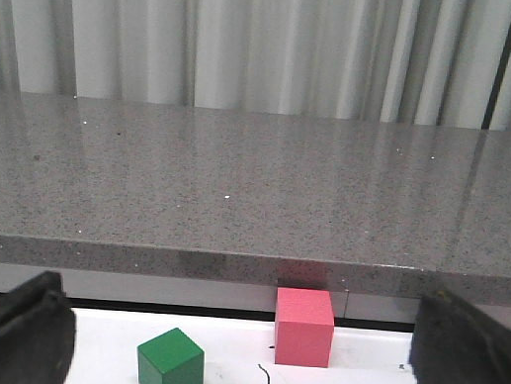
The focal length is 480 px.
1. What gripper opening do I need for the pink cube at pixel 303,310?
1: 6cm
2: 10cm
1: 6cm
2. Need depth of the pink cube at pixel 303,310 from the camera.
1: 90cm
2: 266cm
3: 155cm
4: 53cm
4: 53cm
